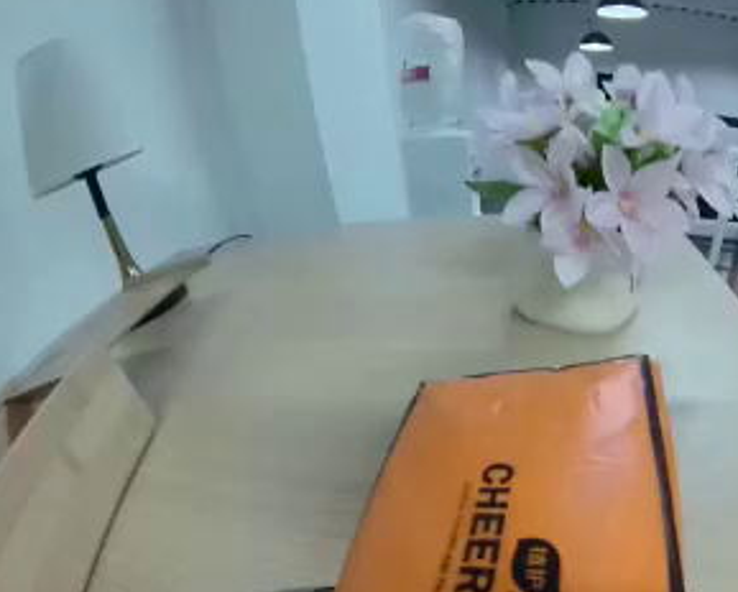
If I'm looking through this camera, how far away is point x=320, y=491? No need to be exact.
around 0.19 meters
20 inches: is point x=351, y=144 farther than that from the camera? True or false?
true
